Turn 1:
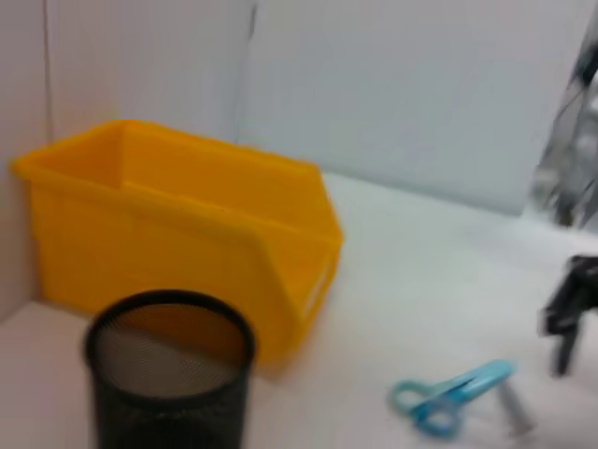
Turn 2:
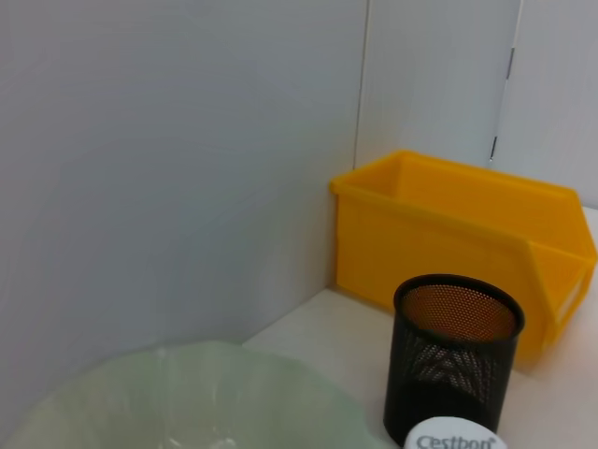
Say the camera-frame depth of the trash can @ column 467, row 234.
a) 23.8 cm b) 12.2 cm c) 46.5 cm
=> c
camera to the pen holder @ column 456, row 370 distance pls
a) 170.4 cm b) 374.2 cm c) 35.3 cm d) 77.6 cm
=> c
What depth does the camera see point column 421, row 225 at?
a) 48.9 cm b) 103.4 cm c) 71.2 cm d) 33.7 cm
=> a
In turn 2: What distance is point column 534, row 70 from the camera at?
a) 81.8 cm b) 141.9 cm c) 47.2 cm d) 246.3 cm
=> a
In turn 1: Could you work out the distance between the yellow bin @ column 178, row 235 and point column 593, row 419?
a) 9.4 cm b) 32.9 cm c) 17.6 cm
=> b
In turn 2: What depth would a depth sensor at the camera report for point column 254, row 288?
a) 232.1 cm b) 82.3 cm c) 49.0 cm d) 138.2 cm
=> c
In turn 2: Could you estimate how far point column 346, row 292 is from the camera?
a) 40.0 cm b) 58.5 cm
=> b
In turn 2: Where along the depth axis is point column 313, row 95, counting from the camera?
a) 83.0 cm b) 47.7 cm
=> b
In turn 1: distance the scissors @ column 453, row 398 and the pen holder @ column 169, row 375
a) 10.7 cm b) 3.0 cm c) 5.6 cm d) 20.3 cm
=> d
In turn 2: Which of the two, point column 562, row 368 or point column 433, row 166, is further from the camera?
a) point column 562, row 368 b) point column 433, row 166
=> b
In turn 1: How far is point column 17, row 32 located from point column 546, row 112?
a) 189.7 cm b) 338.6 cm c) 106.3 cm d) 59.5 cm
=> d
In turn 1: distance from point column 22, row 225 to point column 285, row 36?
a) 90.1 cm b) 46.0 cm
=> b
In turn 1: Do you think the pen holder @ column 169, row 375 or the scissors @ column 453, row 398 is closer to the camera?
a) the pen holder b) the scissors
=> a
